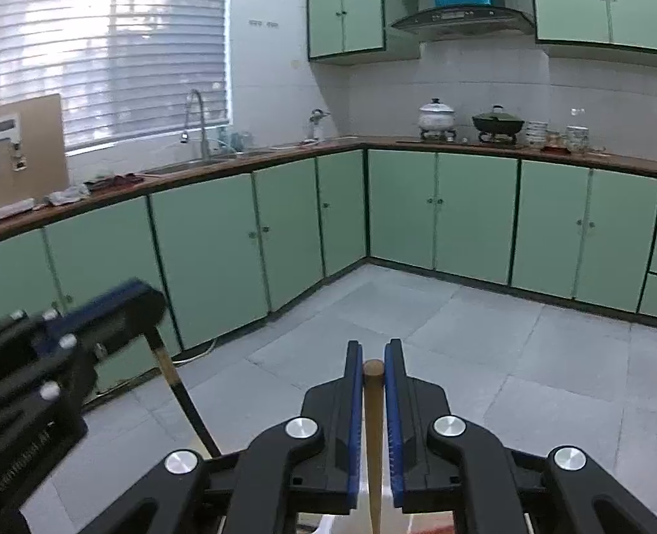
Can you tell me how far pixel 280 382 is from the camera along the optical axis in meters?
1.492

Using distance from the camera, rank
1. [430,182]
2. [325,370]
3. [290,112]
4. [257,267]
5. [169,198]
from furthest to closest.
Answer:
1. [290,112]
2. [430,182]
3. [257,267]
4. [325,370]
5. [169,198]

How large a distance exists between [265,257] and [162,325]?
1.933 ft

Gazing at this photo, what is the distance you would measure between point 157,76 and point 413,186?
5.137 ft

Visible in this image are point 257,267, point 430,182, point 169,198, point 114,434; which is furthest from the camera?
point 430,182

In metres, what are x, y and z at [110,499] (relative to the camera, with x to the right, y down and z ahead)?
(-0.704, 0.722, 0.920)

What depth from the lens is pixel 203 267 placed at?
1.605 metres

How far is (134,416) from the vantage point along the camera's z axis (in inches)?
50.95

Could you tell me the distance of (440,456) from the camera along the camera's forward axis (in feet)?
0.242

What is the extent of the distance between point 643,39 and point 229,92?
226.1 cm

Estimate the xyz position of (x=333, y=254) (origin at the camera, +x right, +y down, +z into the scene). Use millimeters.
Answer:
(27, -71, 2263)

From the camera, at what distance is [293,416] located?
1.312 metres

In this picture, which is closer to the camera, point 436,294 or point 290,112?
point 436,294

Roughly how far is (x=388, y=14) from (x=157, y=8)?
1.376 metres

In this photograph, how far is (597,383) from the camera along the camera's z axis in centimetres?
122.6

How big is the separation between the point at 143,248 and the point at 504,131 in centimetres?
189.6

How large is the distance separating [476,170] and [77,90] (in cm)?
206.4

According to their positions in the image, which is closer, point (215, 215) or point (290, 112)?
point (215, 215)

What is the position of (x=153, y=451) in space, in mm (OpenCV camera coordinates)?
(-615, 627, 1139)

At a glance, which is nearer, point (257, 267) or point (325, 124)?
point (257, 267)

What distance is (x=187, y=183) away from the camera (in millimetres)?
1462

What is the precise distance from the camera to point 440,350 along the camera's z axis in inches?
63.46

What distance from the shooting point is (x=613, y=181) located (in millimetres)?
1418
